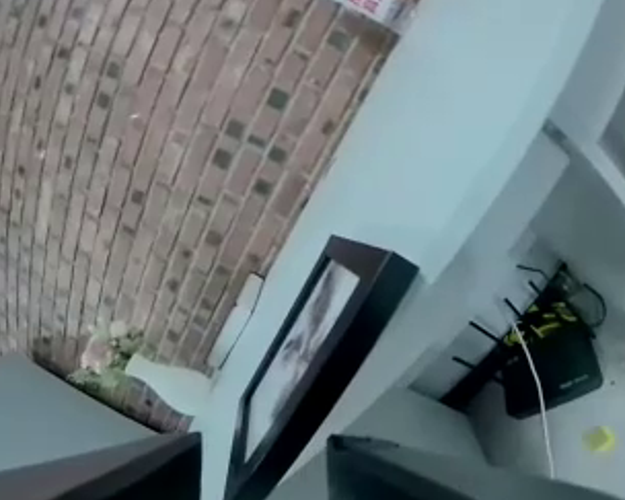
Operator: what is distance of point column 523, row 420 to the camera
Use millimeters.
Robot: Roughly 680 millimeters.
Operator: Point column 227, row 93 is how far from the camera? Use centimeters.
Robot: Around 65.8 centimeters.
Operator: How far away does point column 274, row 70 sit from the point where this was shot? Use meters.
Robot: It's about 0.645 meters away.
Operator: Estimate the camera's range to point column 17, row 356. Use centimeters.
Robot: Around 81.6 centimeters.
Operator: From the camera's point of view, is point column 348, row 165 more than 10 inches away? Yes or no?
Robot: yes
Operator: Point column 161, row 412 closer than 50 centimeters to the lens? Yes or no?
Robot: no
